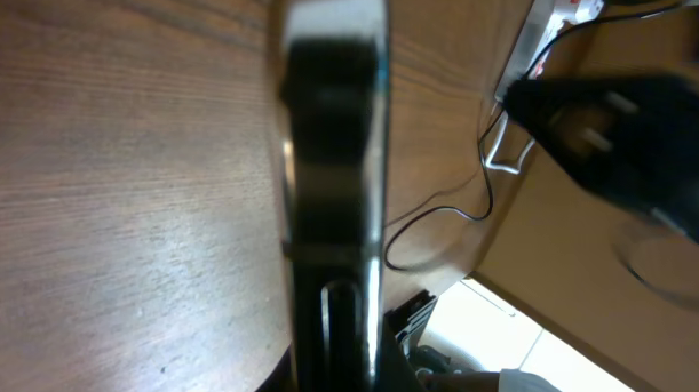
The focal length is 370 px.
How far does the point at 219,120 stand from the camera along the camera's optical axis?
0.608 feet

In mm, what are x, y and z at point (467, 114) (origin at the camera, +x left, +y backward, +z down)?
(-133, -417, -92)

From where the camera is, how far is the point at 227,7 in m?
0.163

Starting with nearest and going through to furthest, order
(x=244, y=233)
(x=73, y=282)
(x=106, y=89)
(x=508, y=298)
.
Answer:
1. (x=106, y=89)
2. (x=73, y=282)
3. (x=244, y=233)
4. (x=508, y=298)

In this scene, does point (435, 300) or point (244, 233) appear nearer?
point (244, 233)

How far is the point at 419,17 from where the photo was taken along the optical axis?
10.60 inches

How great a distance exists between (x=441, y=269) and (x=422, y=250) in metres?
0.137

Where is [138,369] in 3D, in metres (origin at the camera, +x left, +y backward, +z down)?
(0.125, -0.220, 0.103)

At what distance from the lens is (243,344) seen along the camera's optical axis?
0.949 ft

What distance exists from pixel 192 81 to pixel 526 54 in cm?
39.1

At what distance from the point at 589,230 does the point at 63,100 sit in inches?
33.72

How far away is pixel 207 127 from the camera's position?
7.17 inches

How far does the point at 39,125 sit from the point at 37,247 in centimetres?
5.2

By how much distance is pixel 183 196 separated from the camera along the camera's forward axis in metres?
0.190

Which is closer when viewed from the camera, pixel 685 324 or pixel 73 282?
pixel 73 282

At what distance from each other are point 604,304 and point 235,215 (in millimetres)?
802

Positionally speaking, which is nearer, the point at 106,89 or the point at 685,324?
the point at 106,89

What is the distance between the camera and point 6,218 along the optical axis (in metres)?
0.138

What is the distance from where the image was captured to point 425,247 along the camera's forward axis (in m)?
0.515

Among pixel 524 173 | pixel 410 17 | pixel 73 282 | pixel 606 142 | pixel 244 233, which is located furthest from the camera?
pixel 524 173

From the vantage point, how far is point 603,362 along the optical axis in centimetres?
74.2

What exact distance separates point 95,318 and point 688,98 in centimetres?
31.0

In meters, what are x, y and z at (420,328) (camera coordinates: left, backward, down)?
(-0.117, -0.610, 0.218)
